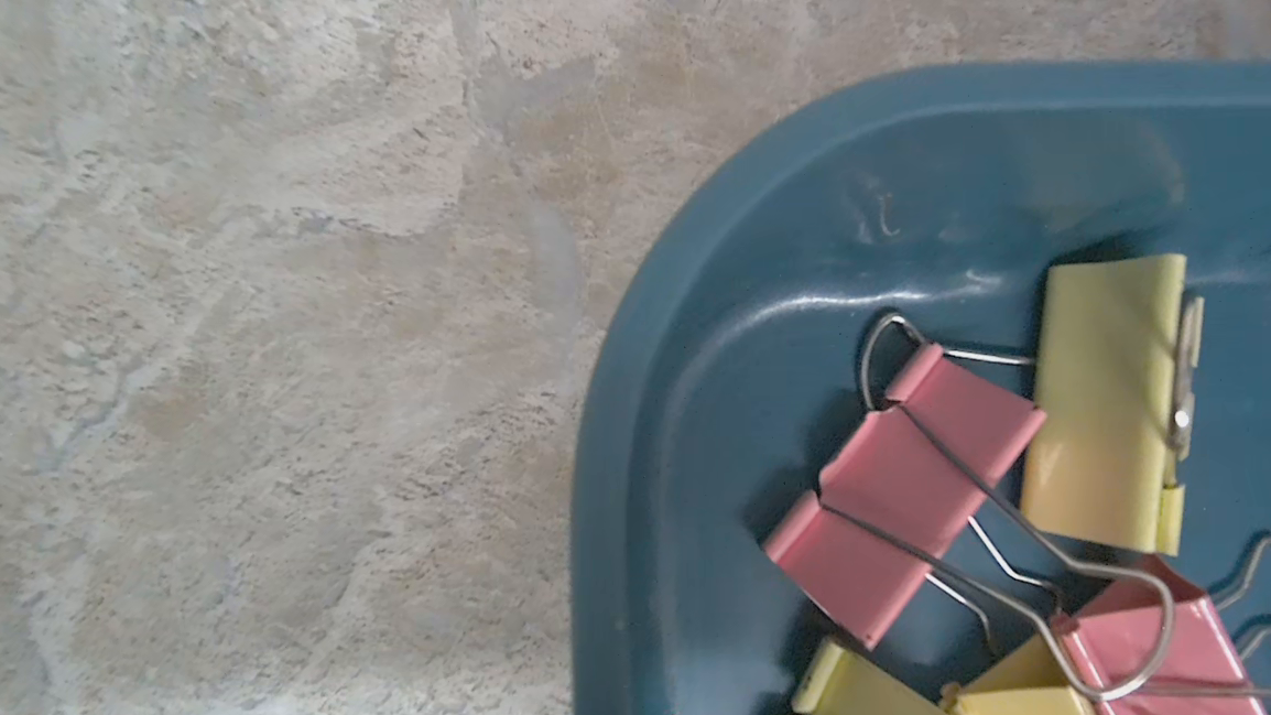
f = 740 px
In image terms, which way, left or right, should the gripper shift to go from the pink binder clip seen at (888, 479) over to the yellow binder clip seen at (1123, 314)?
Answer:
right
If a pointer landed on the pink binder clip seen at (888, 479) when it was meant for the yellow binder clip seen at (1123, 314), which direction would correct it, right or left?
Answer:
right
